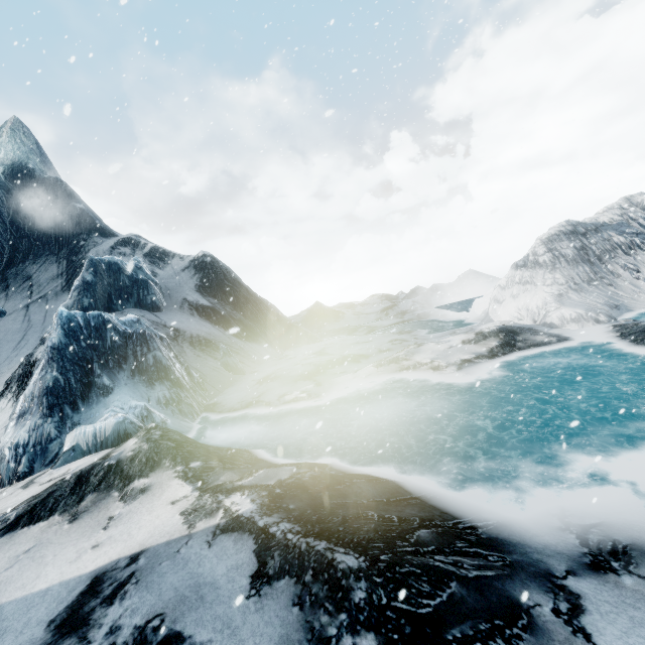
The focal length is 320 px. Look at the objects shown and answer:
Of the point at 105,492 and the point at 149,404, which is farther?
the point at 149,404

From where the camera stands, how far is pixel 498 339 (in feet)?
45.6

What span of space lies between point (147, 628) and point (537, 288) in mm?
20564

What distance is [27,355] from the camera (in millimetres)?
17000

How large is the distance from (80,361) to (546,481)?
16852mm

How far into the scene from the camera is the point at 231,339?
22.7 m

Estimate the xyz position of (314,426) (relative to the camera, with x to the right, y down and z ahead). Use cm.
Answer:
(-25, 343, 1061)

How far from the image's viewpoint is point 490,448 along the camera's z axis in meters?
6.99

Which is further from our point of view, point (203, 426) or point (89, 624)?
point (203, 426)

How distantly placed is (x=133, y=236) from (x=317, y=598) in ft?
122

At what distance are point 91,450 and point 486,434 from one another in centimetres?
1138

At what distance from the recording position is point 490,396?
31.7ft

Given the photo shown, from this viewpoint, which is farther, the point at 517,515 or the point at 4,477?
the point at 4,477

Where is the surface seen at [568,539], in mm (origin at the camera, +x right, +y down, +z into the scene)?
(3113, 2744, 4074)

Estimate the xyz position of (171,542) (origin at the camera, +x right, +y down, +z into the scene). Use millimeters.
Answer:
(-2212, 3233, 4734)

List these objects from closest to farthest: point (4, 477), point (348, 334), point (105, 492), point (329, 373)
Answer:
1. point (105, 492)
2. point (4, 477)
3. point (329, 373)
4. point (348, 334)

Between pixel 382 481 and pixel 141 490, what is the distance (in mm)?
4917

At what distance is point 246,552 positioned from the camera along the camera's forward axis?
404 centimetres

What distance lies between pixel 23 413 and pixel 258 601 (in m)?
14.0

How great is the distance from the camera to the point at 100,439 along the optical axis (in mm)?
10266

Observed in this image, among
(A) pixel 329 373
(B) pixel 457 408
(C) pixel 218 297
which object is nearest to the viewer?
(B) pixel 457 408

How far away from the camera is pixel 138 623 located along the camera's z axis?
3.48m

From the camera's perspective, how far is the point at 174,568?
4152mm
